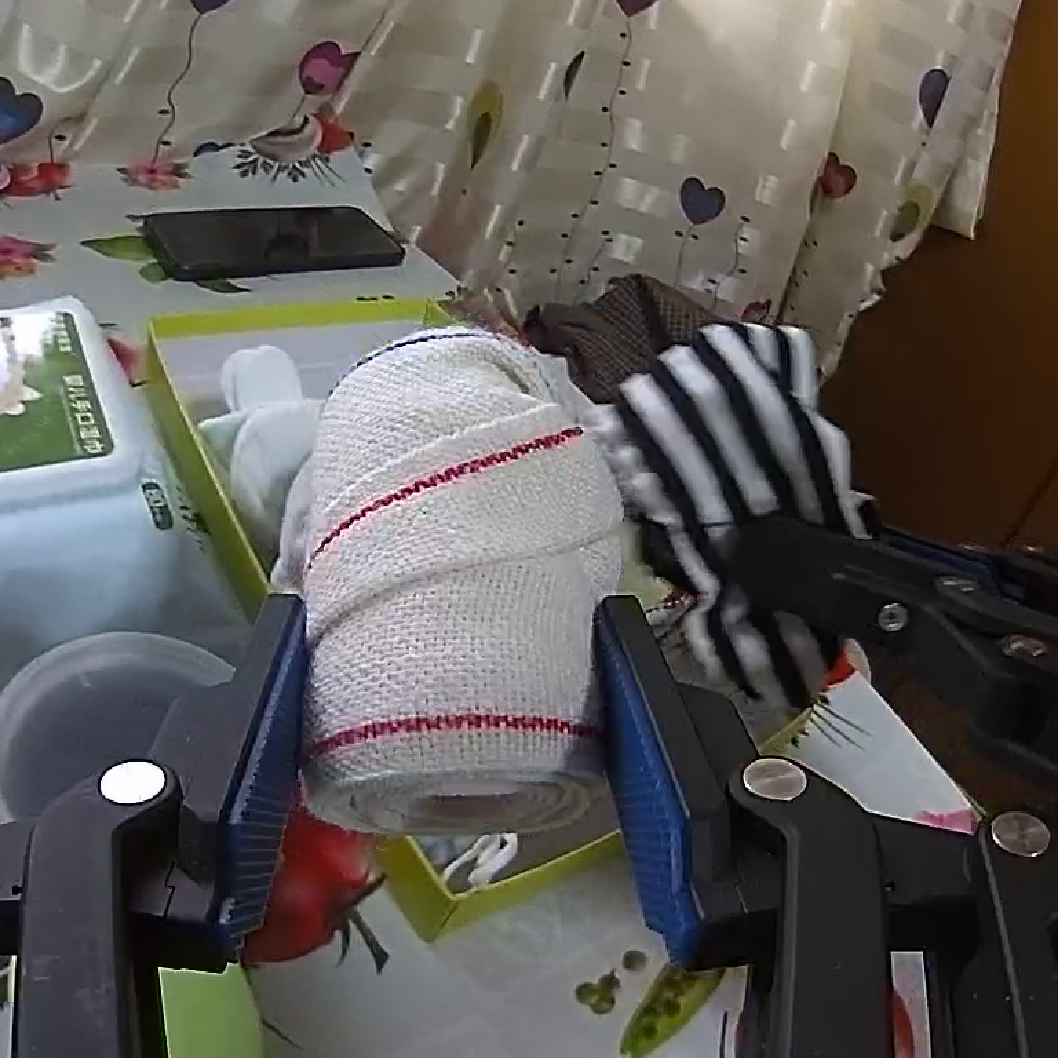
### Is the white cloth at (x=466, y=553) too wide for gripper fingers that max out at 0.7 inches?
Yes

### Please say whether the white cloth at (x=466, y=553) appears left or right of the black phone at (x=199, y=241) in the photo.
right

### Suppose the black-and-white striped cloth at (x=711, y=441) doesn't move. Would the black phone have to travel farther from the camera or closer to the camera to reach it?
closer

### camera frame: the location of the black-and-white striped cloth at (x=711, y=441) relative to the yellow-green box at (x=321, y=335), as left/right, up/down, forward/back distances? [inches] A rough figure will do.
right: 4, down: 2 and back: 10

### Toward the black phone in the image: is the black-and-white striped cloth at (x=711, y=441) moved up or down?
up

